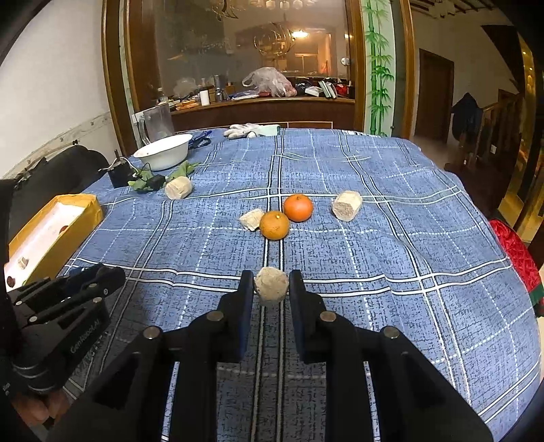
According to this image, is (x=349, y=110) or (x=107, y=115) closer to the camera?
(x=349, y=110)

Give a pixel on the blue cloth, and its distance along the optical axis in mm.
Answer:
(391, 238), 208 mm

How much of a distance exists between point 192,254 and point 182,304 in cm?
6.4

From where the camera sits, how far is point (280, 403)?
9.9 centimetres

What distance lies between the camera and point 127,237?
248 mm

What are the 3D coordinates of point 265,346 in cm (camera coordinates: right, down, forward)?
(-0.3, 8.9, 13.6)

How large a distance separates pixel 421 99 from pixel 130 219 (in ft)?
15.182

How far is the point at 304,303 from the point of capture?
3.45 inches

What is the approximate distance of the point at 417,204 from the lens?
26.3cm

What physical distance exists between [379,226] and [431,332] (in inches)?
5.69

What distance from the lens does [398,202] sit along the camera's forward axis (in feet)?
0.871

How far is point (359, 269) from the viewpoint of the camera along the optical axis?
0.608ft

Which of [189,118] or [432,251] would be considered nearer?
[432,251]

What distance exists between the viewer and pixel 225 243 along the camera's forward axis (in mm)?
227

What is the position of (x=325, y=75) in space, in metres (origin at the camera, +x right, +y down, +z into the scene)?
(0.276, -0.732, 0.815)

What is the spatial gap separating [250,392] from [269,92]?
40.52 inches

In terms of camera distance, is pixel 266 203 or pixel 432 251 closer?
pixel 432 251

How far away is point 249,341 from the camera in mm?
139

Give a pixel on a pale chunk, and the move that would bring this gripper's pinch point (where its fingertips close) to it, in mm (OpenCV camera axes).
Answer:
[271,285], offset (0, -2, -14)
